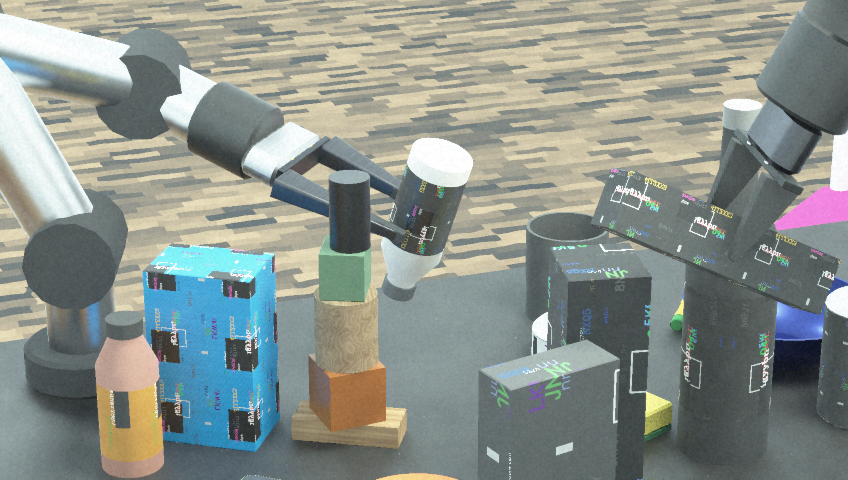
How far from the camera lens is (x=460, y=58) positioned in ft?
17.127

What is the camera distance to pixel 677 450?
5.375 feet

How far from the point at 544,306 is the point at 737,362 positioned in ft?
1.063

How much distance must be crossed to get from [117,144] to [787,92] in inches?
131.71

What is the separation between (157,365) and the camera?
1.582m

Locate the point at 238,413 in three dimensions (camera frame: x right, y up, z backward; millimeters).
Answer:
(-155, -145, -1626)

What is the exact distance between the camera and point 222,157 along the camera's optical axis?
1.750 meters

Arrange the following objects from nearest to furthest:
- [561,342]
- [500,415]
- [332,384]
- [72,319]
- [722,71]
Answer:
[500,415] < [561,342] < [332,384] < [72,319] < [722,71]

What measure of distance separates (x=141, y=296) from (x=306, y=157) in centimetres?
203.1

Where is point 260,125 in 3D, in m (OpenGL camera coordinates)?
(-0.146, 0.102, -1.738)

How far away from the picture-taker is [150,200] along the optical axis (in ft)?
13.826

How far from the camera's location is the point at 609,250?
1514 mm

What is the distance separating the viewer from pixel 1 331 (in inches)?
140.85

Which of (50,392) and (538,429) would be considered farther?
(50,392)

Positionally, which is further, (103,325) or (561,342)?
(103,325)

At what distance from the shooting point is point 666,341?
72.52 inches

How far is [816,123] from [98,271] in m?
0.655
